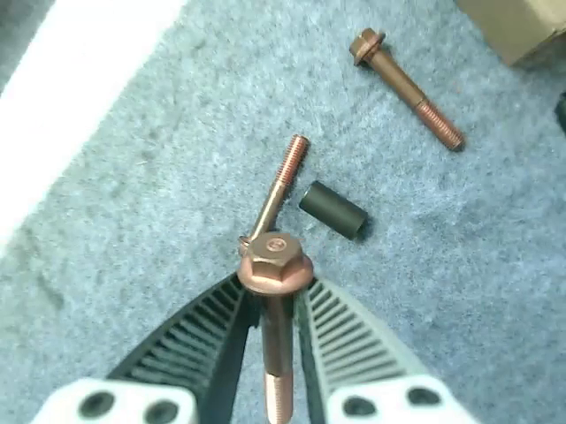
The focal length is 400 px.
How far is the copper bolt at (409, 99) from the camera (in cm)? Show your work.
True size ≈ 6.8 cm
Endpoints: (359, 35), (442, 142)
Size in the image = √((442 − 359)² + (142 − 35)²) = 135 px
Distance from the camera = focal length × true size / size in the image = 400 × 6.8 / 135 = 20.1 cm
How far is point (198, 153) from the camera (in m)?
0.24
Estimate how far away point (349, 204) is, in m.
0.21
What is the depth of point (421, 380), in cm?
7.5
